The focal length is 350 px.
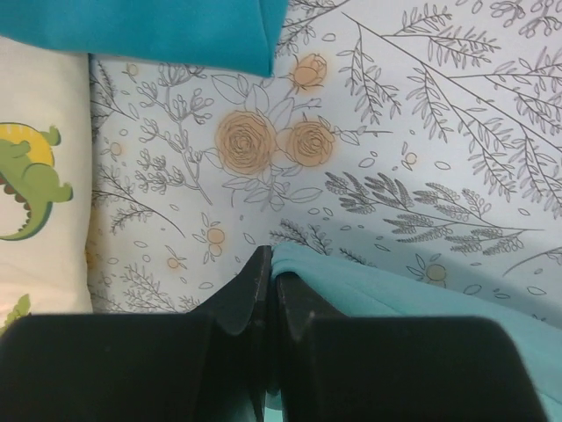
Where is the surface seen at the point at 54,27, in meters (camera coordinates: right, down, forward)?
(-0.117, -0.100, 0.182)

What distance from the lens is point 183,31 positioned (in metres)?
0.179

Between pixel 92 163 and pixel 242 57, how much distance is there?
0.138 m

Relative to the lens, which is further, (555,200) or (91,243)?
(91,243)

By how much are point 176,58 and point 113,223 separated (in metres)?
0.130

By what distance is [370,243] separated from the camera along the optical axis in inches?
8.02

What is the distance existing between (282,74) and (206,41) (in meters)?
0.044

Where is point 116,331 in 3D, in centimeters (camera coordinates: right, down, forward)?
(-1.5, 1.1, 3.2)

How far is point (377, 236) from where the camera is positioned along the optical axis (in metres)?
0.202

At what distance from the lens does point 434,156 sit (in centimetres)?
18.3

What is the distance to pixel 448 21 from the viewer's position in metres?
0.167

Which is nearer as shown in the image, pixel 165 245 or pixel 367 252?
pixel 367 252

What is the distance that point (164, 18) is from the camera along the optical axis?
174mm

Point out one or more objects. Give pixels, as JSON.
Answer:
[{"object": "fabric", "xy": [413, 300]}]

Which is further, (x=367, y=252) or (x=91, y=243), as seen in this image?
(x=91, y=243)

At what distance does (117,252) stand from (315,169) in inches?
6.50

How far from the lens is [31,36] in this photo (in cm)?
18.8

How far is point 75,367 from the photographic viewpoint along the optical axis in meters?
0.030
